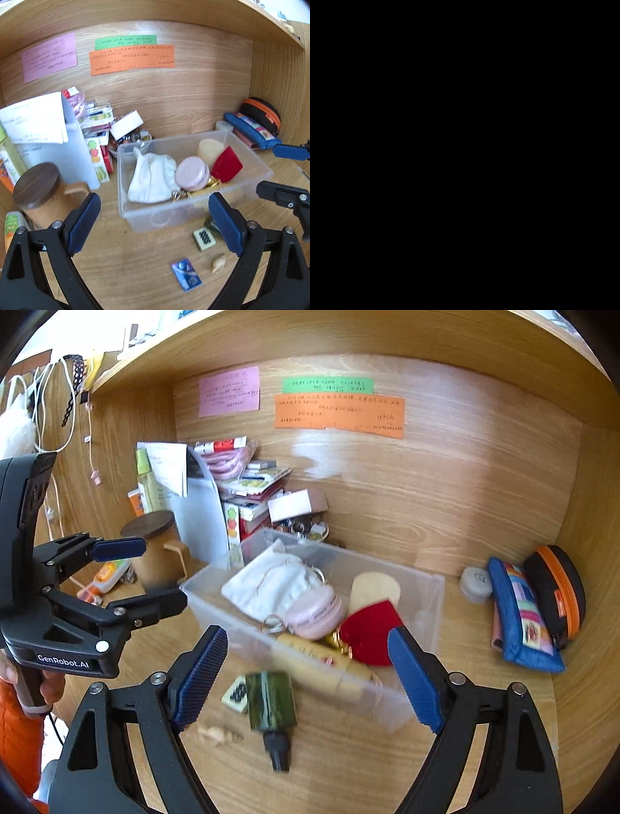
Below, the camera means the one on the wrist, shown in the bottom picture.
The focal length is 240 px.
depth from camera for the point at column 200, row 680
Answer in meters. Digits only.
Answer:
0.074
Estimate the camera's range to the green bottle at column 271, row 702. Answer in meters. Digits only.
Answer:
0.171
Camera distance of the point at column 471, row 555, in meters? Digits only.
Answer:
0.337
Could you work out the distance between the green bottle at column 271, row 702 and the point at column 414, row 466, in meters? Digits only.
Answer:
0.350
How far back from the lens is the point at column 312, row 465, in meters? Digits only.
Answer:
0.373
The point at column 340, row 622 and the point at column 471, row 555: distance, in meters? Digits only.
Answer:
0.276
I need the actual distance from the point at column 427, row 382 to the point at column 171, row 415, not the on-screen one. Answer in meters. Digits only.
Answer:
0.502
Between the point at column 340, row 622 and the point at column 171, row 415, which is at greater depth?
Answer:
point at column 171, row 415
